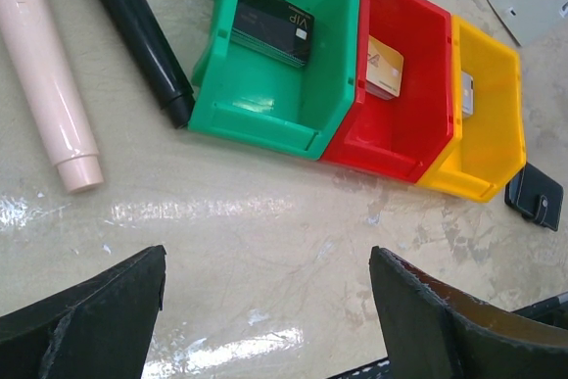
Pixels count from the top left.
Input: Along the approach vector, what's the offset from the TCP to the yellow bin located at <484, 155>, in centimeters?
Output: about 25.6cm
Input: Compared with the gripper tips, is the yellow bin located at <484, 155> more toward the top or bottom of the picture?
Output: top
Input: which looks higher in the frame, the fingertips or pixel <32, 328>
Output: the fingertips
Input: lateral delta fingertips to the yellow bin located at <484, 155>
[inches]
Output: 9.8in to the right
